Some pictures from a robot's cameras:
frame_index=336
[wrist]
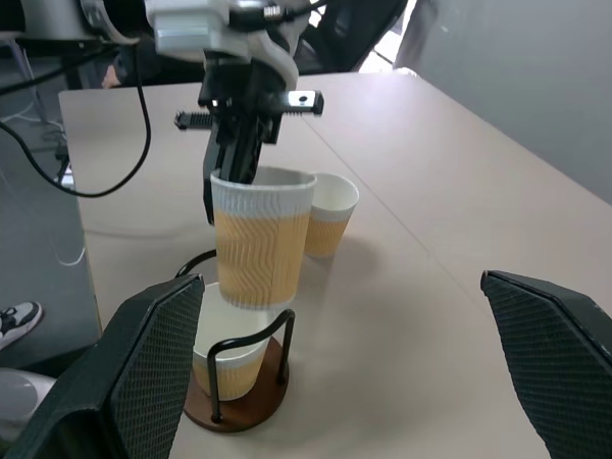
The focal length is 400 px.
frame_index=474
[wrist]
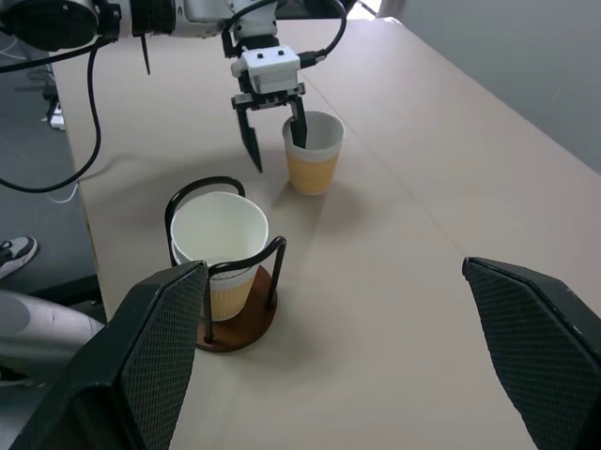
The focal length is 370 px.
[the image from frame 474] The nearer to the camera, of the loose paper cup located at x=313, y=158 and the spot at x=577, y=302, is the spot at x=577, y=302.
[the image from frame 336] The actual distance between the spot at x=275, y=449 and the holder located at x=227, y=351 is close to 115 millimeters.
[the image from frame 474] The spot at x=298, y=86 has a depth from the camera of 391 millimeters.
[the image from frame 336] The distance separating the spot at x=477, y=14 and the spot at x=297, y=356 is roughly 1064 millimeters.
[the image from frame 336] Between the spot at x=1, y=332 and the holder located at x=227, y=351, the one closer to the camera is the holder located at x=227, y=351.
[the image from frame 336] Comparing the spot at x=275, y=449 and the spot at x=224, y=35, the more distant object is the spot at x=275, y=449.
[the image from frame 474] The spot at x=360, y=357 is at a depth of 358 millimeters.
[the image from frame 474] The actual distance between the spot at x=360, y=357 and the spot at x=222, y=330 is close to 135 millimeters.
